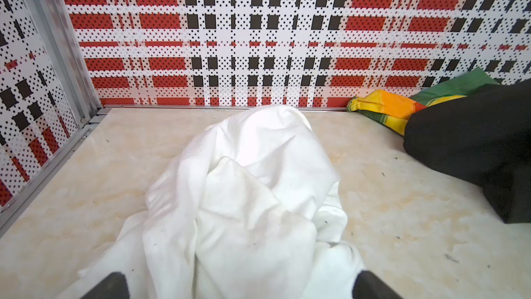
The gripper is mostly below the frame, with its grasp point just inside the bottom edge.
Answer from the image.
TCP lateral offset to the black garment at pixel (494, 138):
31.3cm right.
jaw tips to the black garment forward along the approach axis:
19.6cm.
the cloth at pixel (236, 263) separation from fingertips:
7.5cm.
